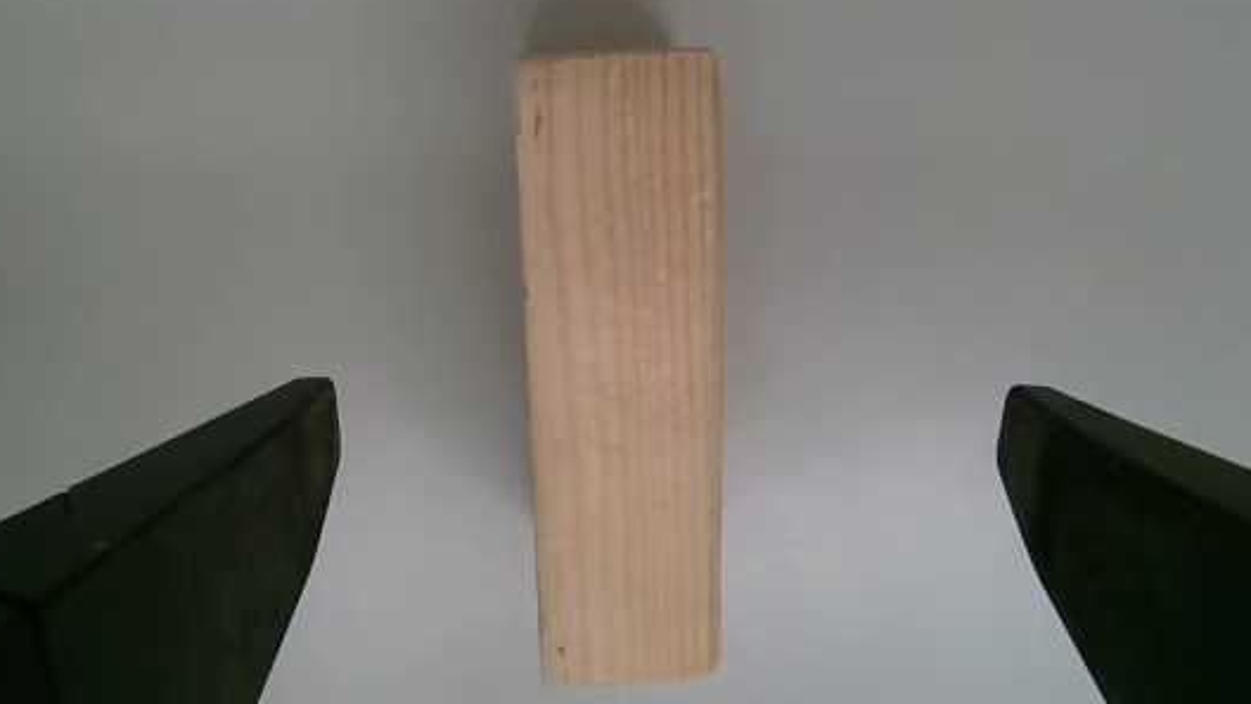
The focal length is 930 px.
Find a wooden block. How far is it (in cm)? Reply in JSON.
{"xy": [614, 129], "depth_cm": 15.0}
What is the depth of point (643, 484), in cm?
16.2
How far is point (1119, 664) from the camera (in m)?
0.089
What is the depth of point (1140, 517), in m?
0.085
